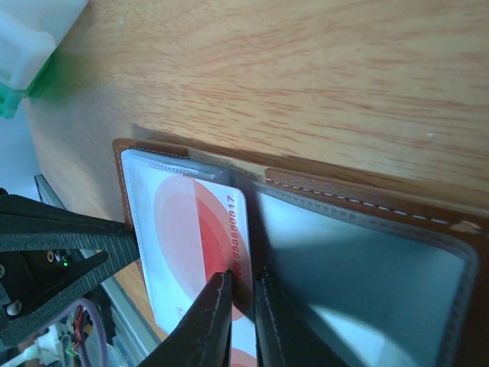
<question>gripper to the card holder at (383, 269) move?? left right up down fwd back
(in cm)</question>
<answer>To land the fingertips on the card holder, translate the gripper 3.0 cm right, 2.7 cm up and 2.1 cm back.</answer>
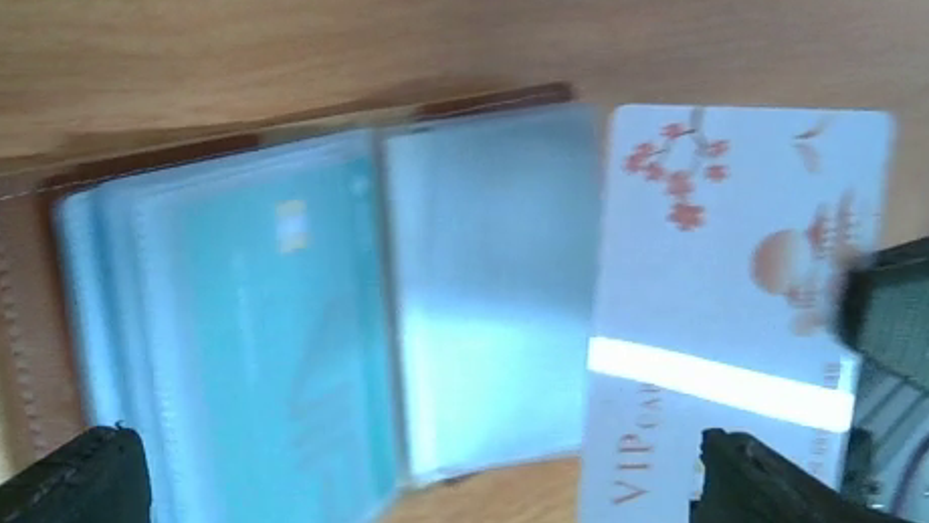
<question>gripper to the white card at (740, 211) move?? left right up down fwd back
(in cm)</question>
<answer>To land the fingertips on the white card, translate the gripper 5.8 cm right, 0.6 cm up and 5.9 cm forward.</answer>
